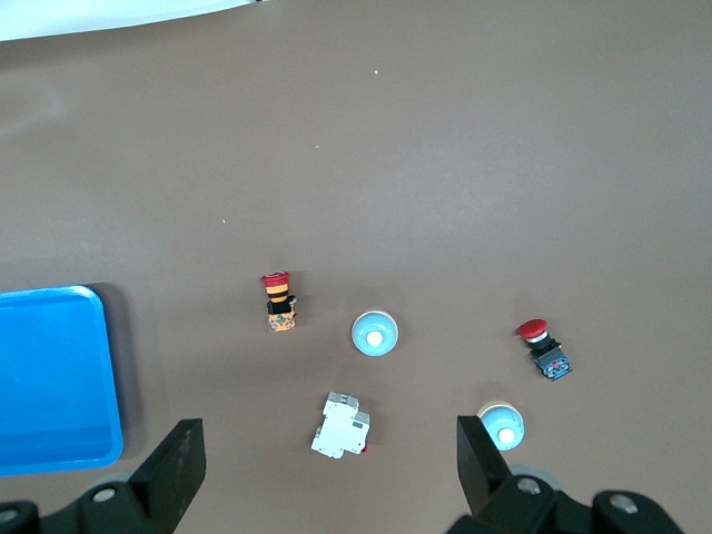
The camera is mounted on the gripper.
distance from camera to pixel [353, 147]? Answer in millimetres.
~589 mm.
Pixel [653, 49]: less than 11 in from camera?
Nope.
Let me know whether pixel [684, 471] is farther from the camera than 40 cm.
Yep.
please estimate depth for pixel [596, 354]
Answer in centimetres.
~59.6 cm.
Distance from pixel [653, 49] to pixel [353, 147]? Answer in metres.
~0.414 m.
